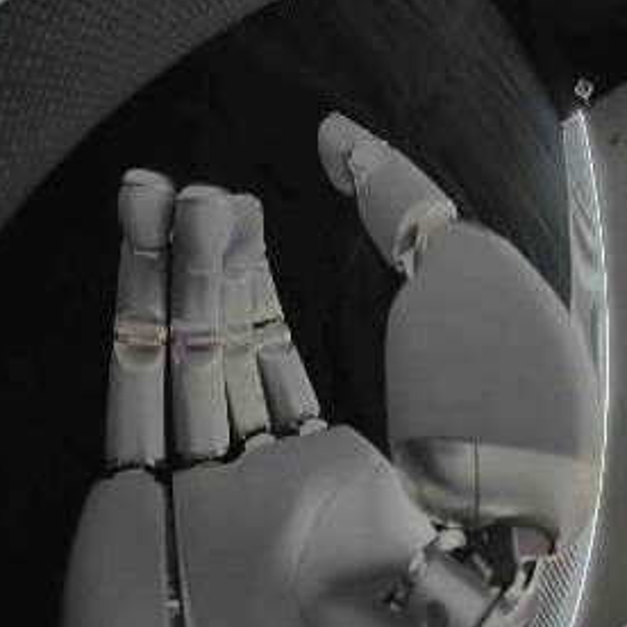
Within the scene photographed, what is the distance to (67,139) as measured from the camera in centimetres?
18.7

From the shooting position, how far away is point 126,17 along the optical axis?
15.3 centimetres

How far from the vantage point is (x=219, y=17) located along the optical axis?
10.30 inches

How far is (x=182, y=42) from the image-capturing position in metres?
0.24

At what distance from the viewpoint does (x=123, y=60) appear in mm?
186

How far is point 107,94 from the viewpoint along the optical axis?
0.20m

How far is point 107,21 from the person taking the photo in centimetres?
14.1
